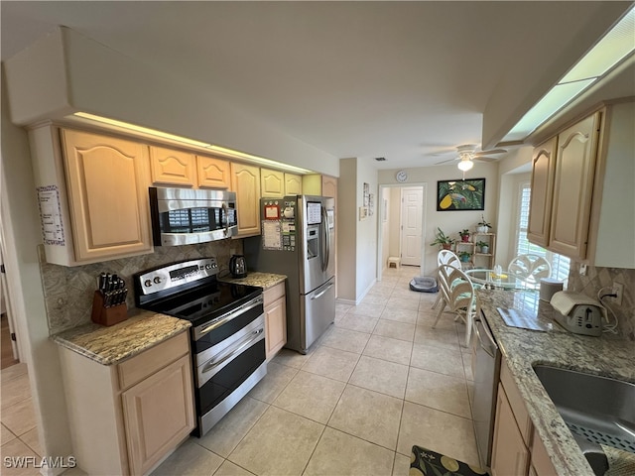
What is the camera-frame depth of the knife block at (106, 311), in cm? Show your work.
Opposite edges: (91, 308), (127, 308)
True size across the line of sight ~ 23.5 cm
Size in pixels = 127 - 91 = 36 px
Focal length ~ 260 px
Distance from the camera = focal length * true size / size in pixels = 260 * 23.5 / 36 = 169.7 cm
